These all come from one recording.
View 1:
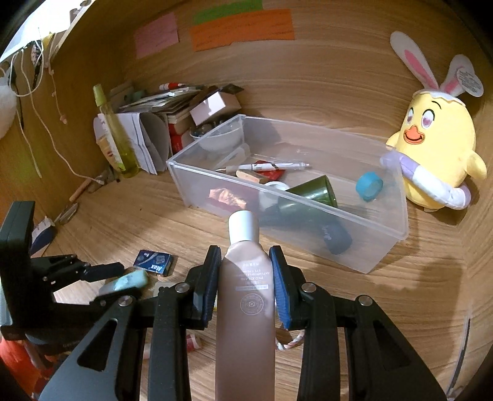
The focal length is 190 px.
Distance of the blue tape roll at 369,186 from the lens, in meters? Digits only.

0.206

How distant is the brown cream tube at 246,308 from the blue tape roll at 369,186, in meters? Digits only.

0.214

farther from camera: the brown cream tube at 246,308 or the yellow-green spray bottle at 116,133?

yellow-green spray bottle

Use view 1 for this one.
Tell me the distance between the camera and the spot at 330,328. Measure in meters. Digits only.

0.052

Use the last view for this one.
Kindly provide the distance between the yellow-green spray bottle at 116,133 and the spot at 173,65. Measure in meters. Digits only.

0.202

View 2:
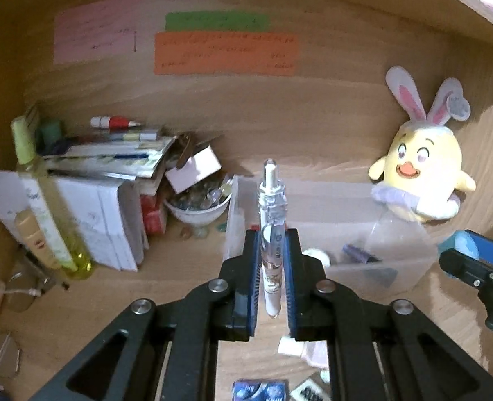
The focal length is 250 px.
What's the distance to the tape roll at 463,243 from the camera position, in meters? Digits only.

0.145

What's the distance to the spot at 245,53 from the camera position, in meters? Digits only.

0.314

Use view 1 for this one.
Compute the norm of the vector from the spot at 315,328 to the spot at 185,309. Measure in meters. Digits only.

0.052

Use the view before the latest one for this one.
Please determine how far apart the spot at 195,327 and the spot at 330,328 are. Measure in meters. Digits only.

0.052

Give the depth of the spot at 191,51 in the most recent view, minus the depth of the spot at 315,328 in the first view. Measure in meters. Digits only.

0.251

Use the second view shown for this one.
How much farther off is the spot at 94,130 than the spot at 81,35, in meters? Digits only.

0.082

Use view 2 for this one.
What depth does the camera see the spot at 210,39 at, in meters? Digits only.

0.295

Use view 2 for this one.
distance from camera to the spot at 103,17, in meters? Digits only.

0.245

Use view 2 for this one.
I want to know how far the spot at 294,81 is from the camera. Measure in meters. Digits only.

0.349

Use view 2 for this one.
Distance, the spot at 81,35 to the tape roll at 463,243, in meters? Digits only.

0.515

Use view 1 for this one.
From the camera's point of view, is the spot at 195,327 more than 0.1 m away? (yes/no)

No.

